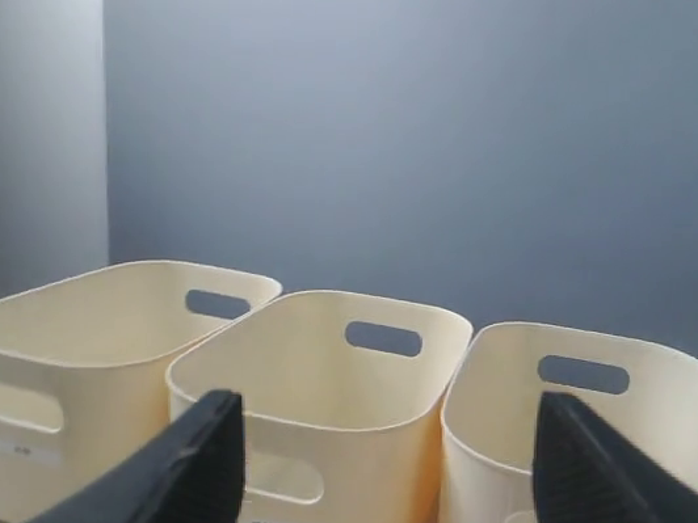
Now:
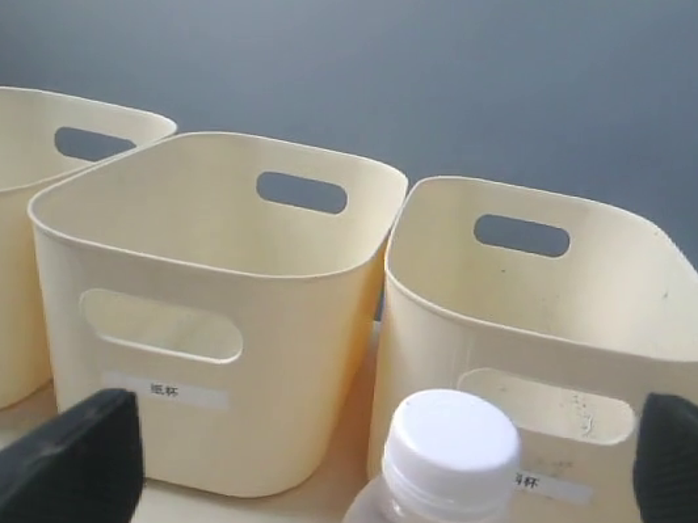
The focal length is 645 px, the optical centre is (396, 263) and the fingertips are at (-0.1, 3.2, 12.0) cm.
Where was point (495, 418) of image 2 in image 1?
out of view
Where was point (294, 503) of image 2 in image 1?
out of view
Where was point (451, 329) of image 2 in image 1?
[496, 478]
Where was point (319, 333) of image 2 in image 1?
[387, 478]
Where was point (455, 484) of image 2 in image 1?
out of view
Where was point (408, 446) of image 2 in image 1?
out of view
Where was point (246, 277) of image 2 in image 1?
[325, 431]
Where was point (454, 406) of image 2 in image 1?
out of view
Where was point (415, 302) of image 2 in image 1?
[465, 452]
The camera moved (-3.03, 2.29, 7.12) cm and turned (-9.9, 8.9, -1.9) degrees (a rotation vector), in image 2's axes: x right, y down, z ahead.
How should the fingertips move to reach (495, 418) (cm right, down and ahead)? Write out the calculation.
Same point in image 1: out of view, so can't triangulate
Estimated depth ≈ 19.8 cm
Right of the camera = (x − centre x) × depth ÷ focal length = (495 − 396) × 19.8 ÷ 645 = 3.0 cm
Down from the camera = (y − centre y) × depth ÷ focal length = (418 − 263) × 19.8 ÷ 645 = 4.8 cm
Offset = (right, down, depth) − fingertips = (3.0, 4.8, 19.8) − (-0.1, 3.2, 12.0) = (3.1, 1.6, 7.8) cm
If I closed now, would that point be between the fingertips? no
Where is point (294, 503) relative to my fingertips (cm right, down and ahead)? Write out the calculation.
Same point in image 1: out of view, so can't triangulate
Estimated depth ≈ 35.7 cm
Right of the camera = (x − centre x) × depth ÷ focal length = (294 − 396) × 35.7 ÷ 645 = -5.6 cm
Down from the camera = (y − centre y) × depth ÷ focal length = (503 − 263) × 35.7 ÷ 645 = 13.3 cm
Offset = (right, down, depth) − fingertips = (-5.6, 13.3, 35.7) − (-0.1, 3.2, 12.0) = (-5.5, 10.1, 23.7) cm
If I closed now, would that point be between the fingertips? no
